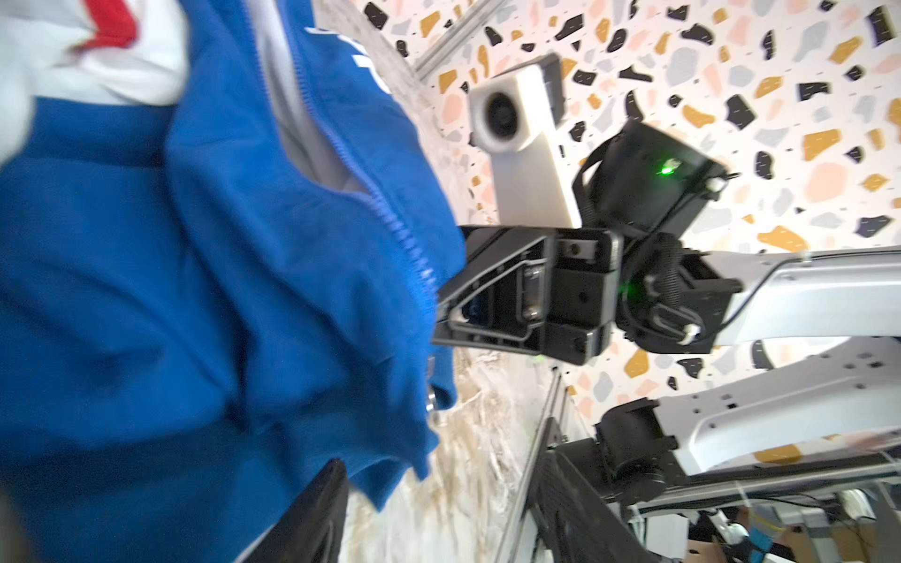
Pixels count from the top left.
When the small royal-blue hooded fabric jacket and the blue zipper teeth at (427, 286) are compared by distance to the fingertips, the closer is the blue zipper teeth.
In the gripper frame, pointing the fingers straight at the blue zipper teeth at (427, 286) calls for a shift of 0.005 m to the left and 0.041 m up.
